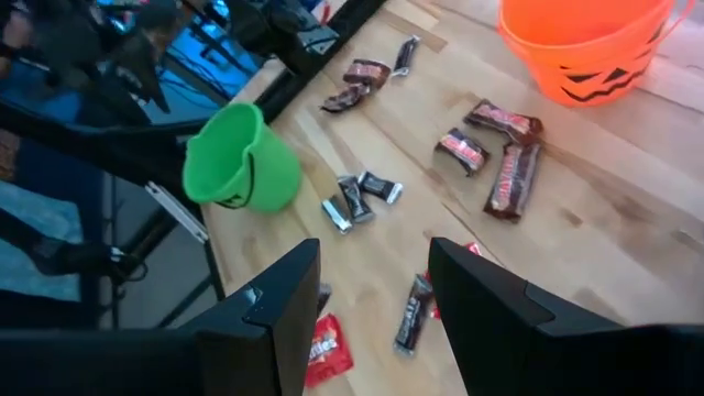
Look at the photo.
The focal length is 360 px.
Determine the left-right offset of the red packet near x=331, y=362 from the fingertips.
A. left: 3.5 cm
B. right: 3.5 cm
A
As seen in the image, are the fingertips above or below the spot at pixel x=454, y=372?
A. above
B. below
A
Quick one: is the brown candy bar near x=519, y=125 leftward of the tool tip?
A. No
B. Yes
A
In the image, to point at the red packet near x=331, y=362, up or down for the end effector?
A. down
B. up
A
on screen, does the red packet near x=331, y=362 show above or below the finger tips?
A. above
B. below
B
